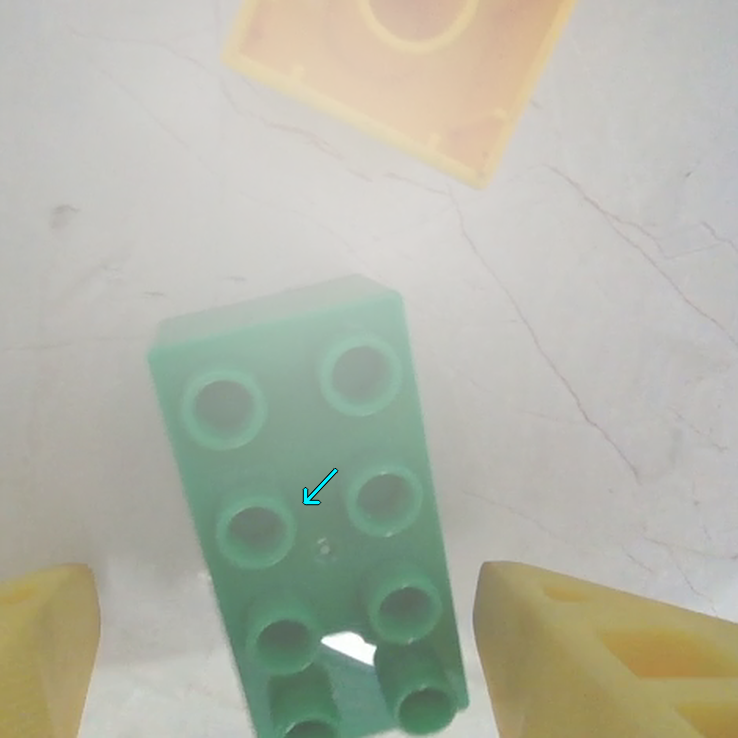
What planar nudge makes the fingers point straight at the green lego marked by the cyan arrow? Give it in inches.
0.1 inches right, then 0.9 inches up
